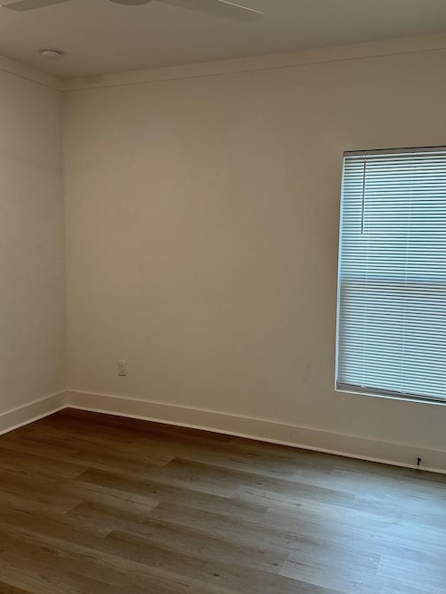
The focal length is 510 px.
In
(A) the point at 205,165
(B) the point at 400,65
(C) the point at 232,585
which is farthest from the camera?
(A) the point at 205,165

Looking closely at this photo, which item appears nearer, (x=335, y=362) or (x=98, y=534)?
(x=98, y=534)

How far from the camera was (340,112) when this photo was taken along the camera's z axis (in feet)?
10.6

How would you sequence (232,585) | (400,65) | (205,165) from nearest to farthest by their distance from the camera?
1. (232,585)
2. (400,65)
3. (205,165)

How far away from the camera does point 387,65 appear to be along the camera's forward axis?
3076mm

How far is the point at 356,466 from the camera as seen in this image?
322 centimetres

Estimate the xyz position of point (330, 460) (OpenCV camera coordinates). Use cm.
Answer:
(70, 107, 331)

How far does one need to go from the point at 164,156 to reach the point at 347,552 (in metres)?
2.84

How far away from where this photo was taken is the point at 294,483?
9.83 ft

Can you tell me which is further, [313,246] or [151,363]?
[151,363]

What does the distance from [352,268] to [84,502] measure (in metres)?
2.14

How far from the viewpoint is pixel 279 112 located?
3.38m

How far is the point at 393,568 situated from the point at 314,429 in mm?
1279

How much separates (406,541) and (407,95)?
8.21 feet

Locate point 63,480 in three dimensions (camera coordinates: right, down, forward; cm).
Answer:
(-94, 108, 304)

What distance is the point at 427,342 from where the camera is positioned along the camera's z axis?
10.4 feet

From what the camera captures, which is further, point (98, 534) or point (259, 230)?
point (259, 230)

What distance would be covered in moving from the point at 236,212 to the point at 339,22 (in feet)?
4.43

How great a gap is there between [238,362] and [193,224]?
107 centimetres

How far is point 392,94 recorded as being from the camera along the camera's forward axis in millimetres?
3086

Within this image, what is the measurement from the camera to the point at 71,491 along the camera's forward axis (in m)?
2.91

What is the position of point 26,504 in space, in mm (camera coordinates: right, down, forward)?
(-1050, 1114, 2762)

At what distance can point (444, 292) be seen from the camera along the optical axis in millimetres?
3098
